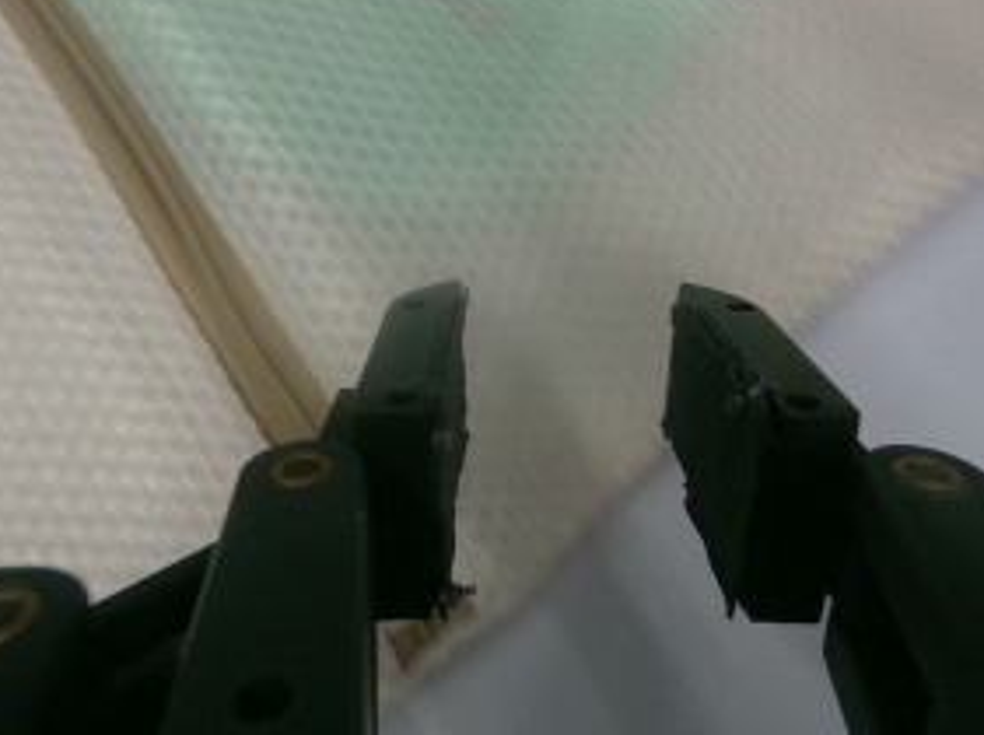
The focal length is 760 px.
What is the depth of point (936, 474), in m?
0.07
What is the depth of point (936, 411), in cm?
15.1
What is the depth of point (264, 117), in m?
0.15
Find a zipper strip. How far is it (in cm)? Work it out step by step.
Position in the image: (166, 225)
Edges: (106, 173), (159, 140)
Size in pixels = √((159 − 106)² + (173 − 140)²) = 62 px
Actual size ≈ 1.2 cm
Distance = focal length × actual size ÷ size in pixels = 760 × 1.2 ÷ 62 = 14.7 cm
